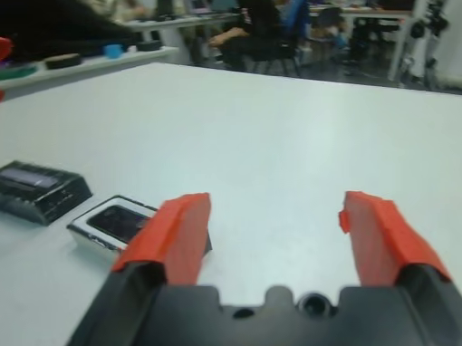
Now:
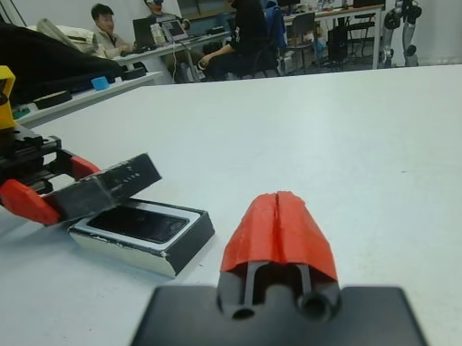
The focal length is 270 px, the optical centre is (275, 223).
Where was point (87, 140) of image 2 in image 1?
[92, 116]
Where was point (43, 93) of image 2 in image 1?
[54, 53]
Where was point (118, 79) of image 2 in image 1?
[132, 48]
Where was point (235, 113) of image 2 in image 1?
[246, 112]
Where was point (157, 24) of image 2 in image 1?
out of view
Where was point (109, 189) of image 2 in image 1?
moved
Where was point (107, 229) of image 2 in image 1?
[103, 229]
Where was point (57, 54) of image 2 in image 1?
[73, 14]
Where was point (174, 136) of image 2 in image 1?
[181, 127]
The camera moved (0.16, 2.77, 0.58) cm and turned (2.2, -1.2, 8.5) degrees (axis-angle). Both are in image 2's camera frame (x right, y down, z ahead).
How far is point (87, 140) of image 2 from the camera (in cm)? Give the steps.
In image 1: (92, 116)
Lens distortion: small
With the camera's turn undone = (92, 116) rotated by (-2.2, 1.2, -8.5) degrees = (90, 156)
Parallax in y = 156 - 140 = 16 px
Pixels from centre = 156 - 223 = -67 px
Depth = (focal length * move down - pixels from centre * move ahead) / parallax = (270 * 2.77 - (-67) * 0.58) / 16 = (747.9 - (-38.86)) / 16 = 786.76 / 16 = 49.2 cm
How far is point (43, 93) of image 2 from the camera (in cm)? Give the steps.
In image 1: (54, 53)
Lens distortion: too large to triangulate
Depth ~ 98.5 cm
